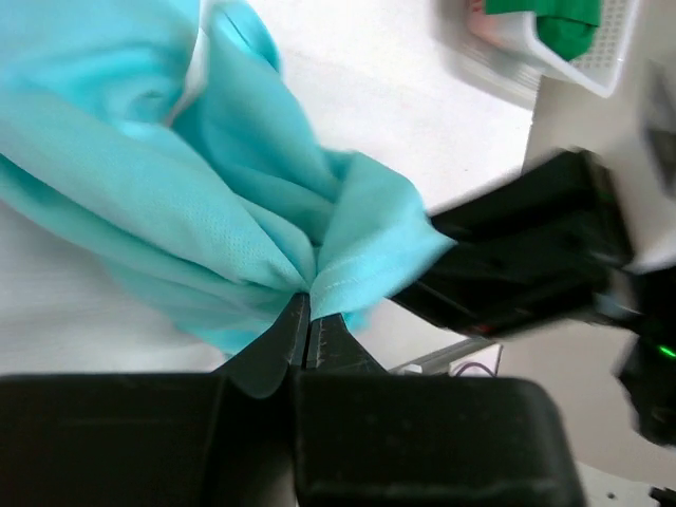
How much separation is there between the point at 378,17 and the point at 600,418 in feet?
2.41

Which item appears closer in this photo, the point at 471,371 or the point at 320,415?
the point at 320,415

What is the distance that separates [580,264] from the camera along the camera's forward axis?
19.3cm

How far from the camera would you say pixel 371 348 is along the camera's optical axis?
57.0cm

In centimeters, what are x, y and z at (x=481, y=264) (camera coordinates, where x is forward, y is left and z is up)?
(21.4, -7.8, -0.4)

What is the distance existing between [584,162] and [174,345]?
1.107ft

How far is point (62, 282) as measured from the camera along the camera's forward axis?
29.8cm

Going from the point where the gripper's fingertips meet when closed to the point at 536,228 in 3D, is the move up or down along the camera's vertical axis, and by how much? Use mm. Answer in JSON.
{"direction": "up", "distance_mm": 31}

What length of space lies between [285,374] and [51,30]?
10.49 inches

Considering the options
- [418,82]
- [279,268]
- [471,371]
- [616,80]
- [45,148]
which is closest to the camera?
[279,268]

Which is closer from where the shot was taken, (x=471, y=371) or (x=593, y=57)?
(x=593, y=57)

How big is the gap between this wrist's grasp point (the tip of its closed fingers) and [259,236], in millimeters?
39

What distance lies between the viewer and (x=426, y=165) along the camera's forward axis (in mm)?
548

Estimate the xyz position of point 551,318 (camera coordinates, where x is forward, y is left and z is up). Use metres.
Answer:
(0.216, -0.117, -0.032)

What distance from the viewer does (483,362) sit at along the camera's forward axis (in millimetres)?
823

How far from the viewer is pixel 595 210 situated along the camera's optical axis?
184 millimetres

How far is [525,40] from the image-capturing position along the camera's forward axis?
1.531 feet

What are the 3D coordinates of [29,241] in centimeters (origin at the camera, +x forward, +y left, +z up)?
(27.8, 20.4, 1.1)

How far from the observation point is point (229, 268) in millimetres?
164

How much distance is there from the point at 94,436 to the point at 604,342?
2.783 feet

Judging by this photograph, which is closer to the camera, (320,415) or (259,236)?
(320,415)

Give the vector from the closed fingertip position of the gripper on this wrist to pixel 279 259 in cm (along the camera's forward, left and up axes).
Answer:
(1.3, 1.4, 1.6)

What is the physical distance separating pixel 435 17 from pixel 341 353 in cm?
51.6

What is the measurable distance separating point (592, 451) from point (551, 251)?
72.1 centimetres

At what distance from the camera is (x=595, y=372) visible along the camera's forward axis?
72.1 centimetres

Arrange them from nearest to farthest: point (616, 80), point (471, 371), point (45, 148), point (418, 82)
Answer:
point (45, 148) → point (418, 82) → point (616, 80) → point (471, 371)

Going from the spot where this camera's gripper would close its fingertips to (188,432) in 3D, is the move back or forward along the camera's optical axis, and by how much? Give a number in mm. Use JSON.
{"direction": "back", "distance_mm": 116}
